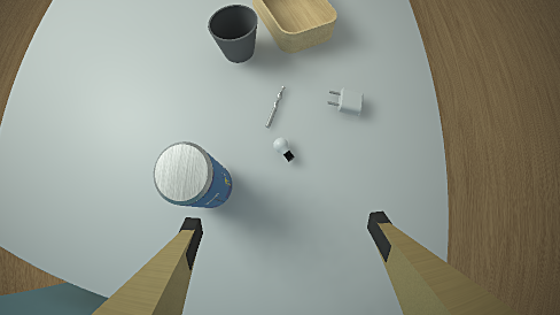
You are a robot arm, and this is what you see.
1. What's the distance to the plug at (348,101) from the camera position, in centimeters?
about 36.7 centimeters
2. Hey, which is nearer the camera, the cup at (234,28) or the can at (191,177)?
the can
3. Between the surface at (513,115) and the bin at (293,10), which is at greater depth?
the surface at (513,115)
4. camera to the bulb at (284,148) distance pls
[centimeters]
about 35.6 centimeters
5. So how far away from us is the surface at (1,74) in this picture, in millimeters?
about 1220 millimeters
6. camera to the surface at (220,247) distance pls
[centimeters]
about 34.4 centimeters
